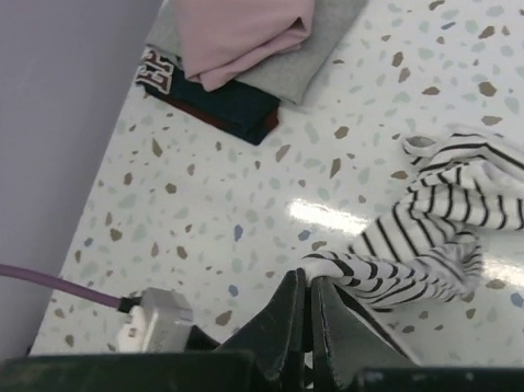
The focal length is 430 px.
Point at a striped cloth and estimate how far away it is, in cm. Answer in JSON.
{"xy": [475, 182], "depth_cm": 42.1}
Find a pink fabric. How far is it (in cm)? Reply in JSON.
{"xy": [243, 12], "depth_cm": 51.0}
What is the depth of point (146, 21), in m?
0.67
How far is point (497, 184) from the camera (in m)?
0.42
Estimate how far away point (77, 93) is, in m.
0.61
